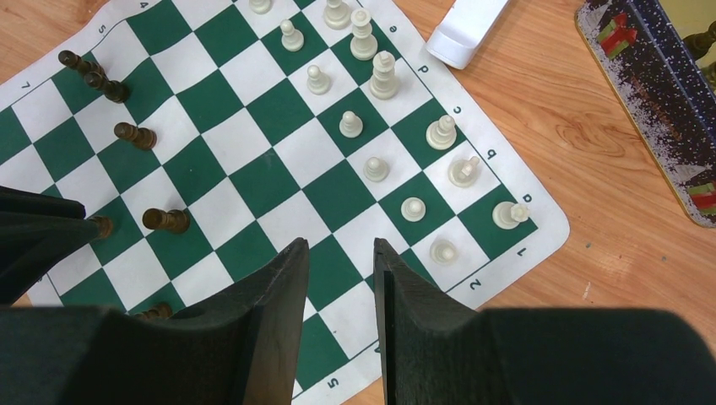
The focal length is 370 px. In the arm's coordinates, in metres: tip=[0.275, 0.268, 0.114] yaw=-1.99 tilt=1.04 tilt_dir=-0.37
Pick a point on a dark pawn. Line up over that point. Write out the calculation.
Dark pawn: pixel (115, 92)
Going straight down, the gripper lands at: (357, 253)
Offset right in the image ~ -0.174 m
Offset up in the image ~ 0.114 m
Image right, in the arm's axes = (cos(yaw), sin(yaw)) = (cos(-1.99), sin(-1.99)) = (-0.407, -0.913)
Image up, in the arm's axes = (-sin(yaw), cos(yaw)) = (0.913, -0.407)
Move = offset right * image right + offset up * image up = -0.174 * (-0.407, -0.913) + 0.114 * (0.913, -0.407) = (0.175, 0.112) m
Goal = tip + move = (0.275, 0.268) + (0.175, 0.112) = (0.450, 0.380) m
Distance to move = sqrt(0.175**2 + 0.112**2) = 0.208 m
Lined up to begin with (within 0.02 m)? 0.208 >= 0.02, so no
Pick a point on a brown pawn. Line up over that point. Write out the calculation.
Brown pawn: pixel (172, 221)
Going straight down, the gripper lands at: (357, 253)
Offset right in the image ~ -0.120 m
Offset up in the image ~ 0.020 m
Image right, in the arm's axes = (cos(yaw), sin(yaw)) = (cos(-1.99), sin(-1.99)) = (-0.407, -0.913)
Image up, in the arm's axes = (-sin(yaw), cos(yaw)) = (0.913, -0.407)
Move = offset right * image right + offset up * image up = -0.120 * (-0.407, -0.913) + 0.020 * (0.913, -0.407) = (0.067, 0.101) m
Goal = tip + move = (0.275, 0.268) + (0.067, 0.101) = (0.342, 0.369) m
Distance to move = sqrt(0.067**2 + 0.101**2) = 0.121 m
Lined up to begin with (within 0.02 m)? 0.121 >= 0.02, so no
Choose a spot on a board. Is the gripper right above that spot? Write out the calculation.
Board: pixel (252, 162)
Going straight down, the gripper lands at: (357, 253)
Offset right in the image ~ -0.074 m
Offset up in the image ~ 0.063 m
Image right, in the arm's axes = (cos(yaw), sin(yaw)) = (cos(-1.99), sin(-1.99)) = (-0.407, -0.913)
Image up, in the arm's axes = (-sin(yaw), cos(yaw)) = (0.913, -0.407)
Move = offset right * image right + offset up * image up = -0.074 * (-0.407, -0.913) + 0.063 * (0.913, -0.407) = (0.088, 0.042) m
Goal = tip + move = (0.275, 0.268) + (0.088, 0.042) = (0.363, 0.310) m
Distance to move = sqrt(0.088**2 + 0.042**2) = 0.098 m
Lined up (within 0.02 m)? 0.098 >= 0.02, so no
